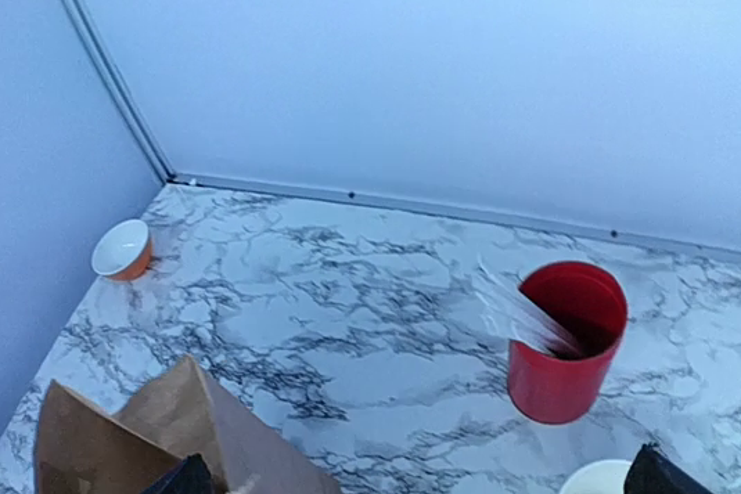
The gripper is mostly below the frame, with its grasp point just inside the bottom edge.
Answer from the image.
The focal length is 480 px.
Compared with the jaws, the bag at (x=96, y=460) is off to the left.
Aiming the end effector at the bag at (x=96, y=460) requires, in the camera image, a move down.
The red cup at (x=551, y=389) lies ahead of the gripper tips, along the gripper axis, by 24.5cm.
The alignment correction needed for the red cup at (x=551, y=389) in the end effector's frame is 12.3cm to the right and 20.3cm down.
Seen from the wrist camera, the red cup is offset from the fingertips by 12.3cm to the right.
